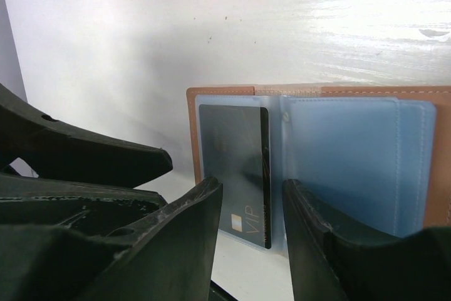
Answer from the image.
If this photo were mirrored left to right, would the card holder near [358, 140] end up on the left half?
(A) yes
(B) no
A
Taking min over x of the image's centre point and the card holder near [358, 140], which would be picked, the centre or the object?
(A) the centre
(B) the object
A
